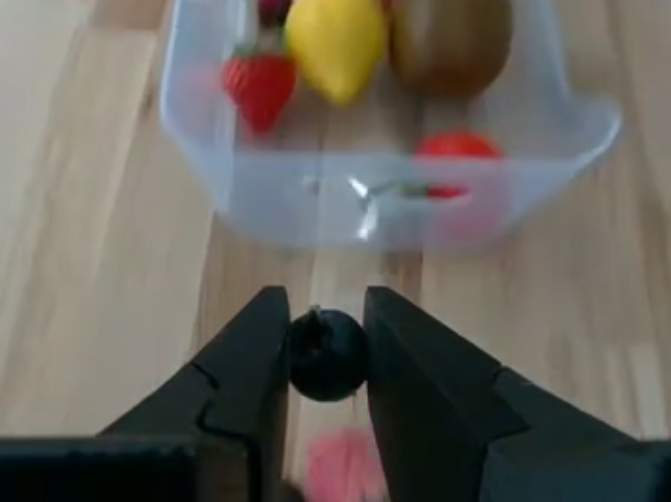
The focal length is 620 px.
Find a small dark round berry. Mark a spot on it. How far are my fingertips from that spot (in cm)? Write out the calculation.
Where the fingertips would meet: at (338, 320), depth ≈ 11.0 cm
Small dark round berry: at (328, 355), depth ≈ 9.7 cm
Forward = object depth - fingertip depth = 9.7 - 11.0 = -1.3 cm
Right of the fingertips ≈ -0.3 cm
Down from the fingertips ≈ 0.3 cm
Straight-line distance = sqrt(forward^2 + right^2 + down^2) = sqrt((-1.3)^2 + (-0.3)^2 + 0.3^2) = 1.4 cm
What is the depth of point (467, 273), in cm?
24.2
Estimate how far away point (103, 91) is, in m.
0.289
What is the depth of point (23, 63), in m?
0.299
